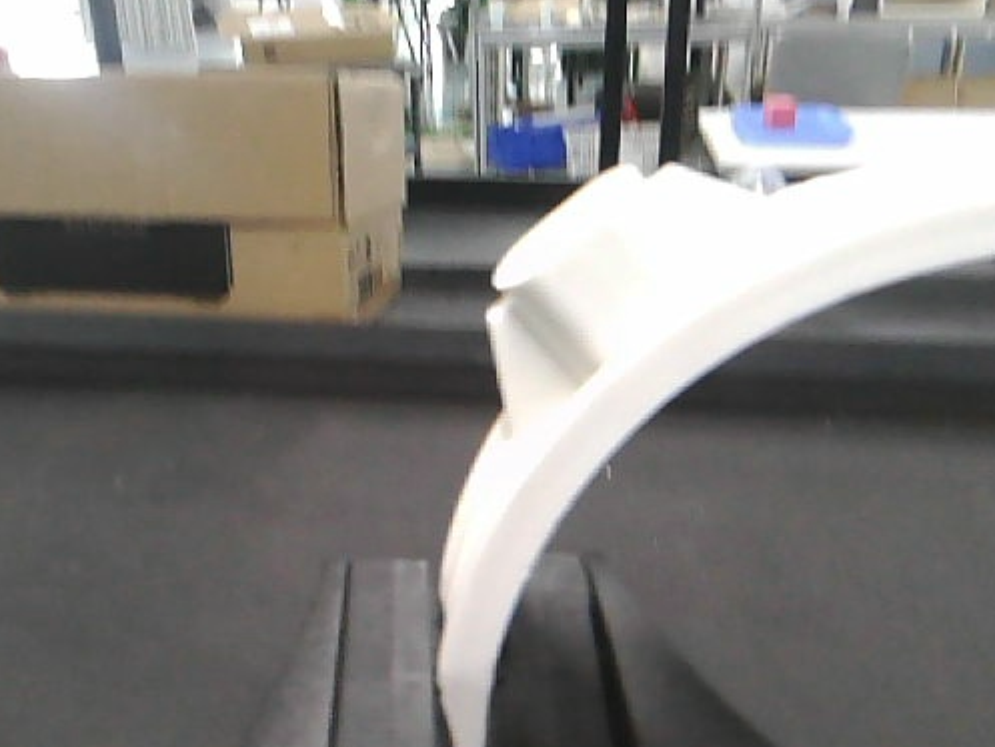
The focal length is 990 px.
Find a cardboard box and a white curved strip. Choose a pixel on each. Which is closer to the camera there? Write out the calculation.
Cardboard box: at (235, 193), depth: about 90.4 cm
White curved strip: at (621, 303), depth: about 8.5 cm
Depths: 8.5 < 90.4
Closer to the camera: white curved strip
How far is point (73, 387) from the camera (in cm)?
97.7
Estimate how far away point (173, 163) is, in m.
0.902
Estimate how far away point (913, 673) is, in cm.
59.1
